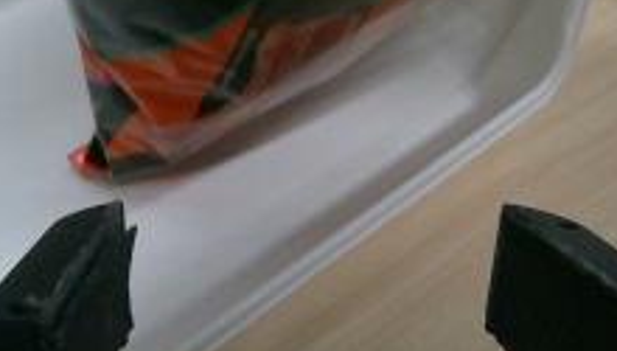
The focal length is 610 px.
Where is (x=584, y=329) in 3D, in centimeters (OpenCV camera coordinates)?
(3.6, 2.0, 8.2)

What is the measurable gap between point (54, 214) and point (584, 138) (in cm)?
19.7

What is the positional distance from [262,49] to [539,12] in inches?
4.30

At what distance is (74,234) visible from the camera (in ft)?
0.276

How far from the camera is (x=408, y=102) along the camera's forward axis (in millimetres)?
243

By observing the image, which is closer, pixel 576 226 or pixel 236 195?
pixel 576 226

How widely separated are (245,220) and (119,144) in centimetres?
5.3

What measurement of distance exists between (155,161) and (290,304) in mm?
62

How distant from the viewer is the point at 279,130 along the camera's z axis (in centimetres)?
23.1

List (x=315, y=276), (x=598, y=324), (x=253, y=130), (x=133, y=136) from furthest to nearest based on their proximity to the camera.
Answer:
(x=253, y=130) > (x=315, y=276) > (x=133, y=136) > (x=598, y=324)

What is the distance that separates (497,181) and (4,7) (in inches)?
8.50

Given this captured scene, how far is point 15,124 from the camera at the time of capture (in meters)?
0.223

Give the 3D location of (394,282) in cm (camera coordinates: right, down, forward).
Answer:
(2.7, 3.5, 20.0)

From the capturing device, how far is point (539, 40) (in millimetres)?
216

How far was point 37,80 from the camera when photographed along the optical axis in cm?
23.6

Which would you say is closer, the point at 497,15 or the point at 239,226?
the point at 239,226

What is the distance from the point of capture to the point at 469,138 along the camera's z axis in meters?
0.217

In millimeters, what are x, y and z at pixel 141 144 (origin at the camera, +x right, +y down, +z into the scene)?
(-49, -9, 176)

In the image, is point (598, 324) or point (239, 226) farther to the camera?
point (239, 226)

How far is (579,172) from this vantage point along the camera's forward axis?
231 millimetres

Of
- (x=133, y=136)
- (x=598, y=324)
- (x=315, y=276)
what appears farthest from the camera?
(x=315, y=276)

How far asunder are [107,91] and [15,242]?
0.077 m

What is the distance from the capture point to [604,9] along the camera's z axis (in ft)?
0.936
